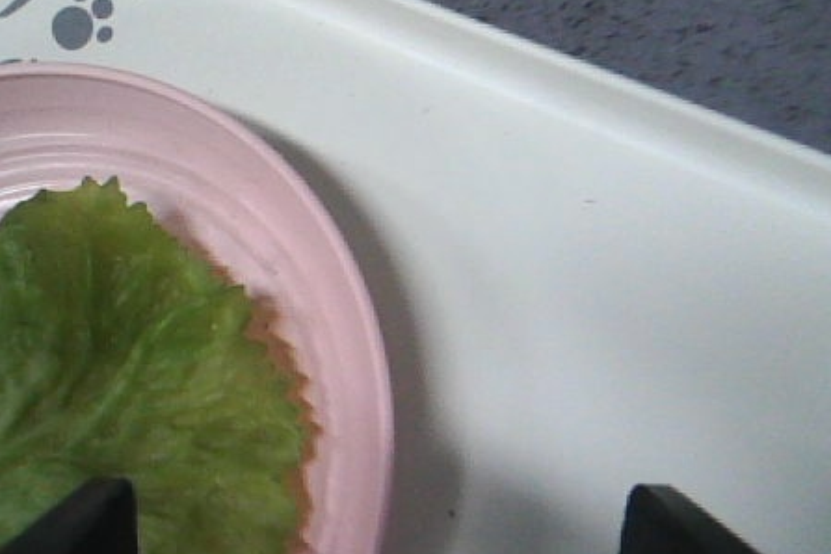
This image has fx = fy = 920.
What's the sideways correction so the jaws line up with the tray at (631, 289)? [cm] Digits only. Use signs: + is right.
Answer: 6.1
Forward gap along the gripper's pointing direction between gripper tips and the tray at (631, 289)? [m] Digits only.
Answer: 0.108
